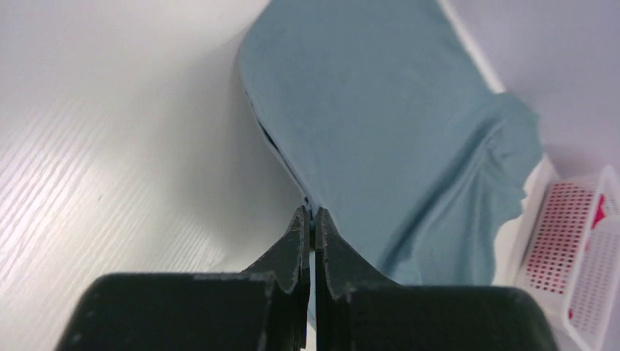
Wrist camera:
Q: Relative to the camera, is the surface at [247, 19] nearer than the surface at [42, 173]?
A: no
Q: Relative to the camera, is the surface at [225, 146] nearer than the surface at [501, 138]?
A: yes
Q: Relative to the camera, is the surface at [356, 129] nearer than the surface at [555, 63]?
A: yes
